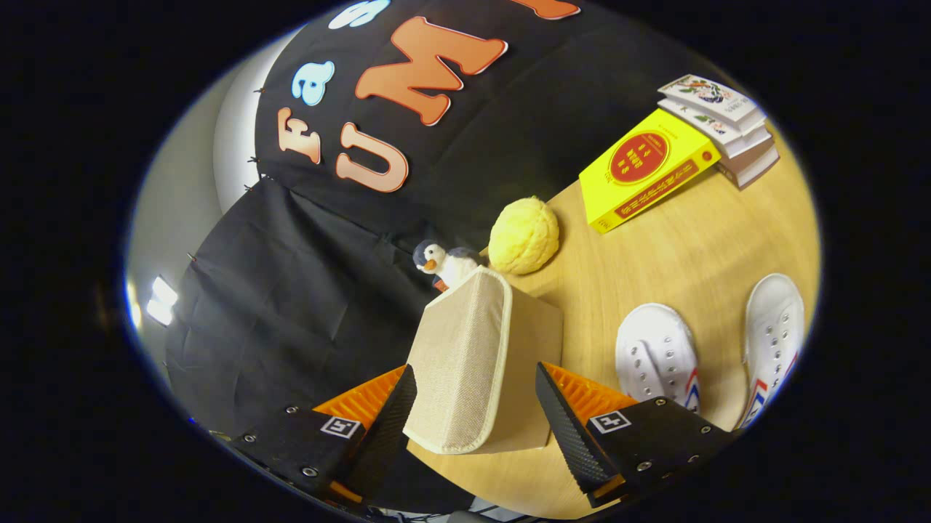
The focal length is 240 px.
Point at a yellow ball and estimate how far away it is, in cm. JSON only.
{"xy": [525, 229], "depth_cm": 42.7}
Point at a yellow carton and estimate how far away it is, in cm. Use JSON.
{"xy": [644, 182], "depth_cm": 26.1}
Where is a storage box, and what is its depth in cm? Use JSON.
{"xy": [489, 331], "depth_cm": 26.0}
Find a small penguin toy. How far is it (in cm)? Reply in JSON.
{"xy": [451, 266], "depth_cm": 66.0}
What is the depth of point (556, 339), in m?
0.331
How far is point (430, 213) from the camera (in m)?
0.883
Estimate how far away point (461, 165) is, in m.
0.650
